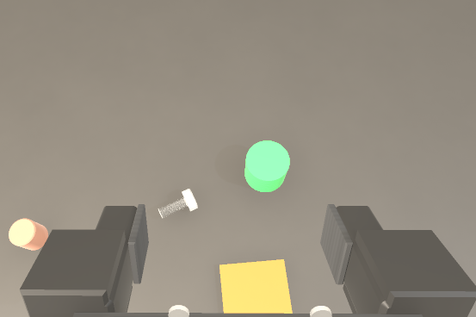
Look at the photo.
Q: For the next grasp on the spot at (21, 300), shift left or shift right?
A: left
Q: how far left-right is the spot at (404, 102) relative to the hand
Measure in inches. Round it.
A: right: 7
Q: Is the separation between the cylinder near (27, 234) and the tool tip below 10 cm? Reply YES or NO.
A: NO.
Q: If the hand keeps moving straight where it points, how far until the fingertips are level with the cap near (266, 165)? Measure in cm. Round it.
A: 16
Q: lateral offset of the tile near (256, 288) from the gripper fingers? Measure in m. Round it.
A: right: 0.03
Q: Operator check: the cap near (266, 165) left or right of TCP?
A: right
